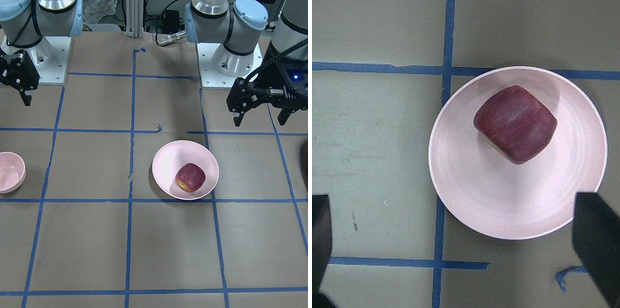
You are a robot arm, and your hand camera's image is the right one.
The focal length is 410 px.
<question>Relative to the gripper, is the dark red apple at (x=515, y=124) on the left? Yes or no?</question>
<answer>No.</answer>
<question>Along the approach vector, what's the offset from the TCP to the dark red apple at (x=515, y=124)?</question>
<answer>24.8 cm along the approach axis.</answer>
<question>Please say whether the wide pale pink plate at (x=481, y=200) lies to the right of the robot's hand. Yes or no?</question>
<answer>Yes.</answer>
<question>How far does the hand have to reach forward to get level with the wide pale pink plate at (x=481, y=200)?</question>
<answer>About 31.0 cm.</answer>
